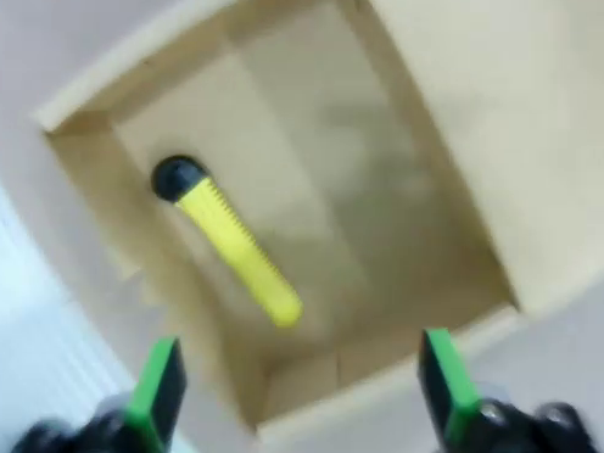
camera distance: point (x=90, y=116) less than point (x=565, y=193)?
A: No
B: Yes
A
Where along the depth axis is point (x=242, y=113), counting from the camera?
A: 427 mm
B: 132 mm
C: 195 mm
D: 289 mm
D
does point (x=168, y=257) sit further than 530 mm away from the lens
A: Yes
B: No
B
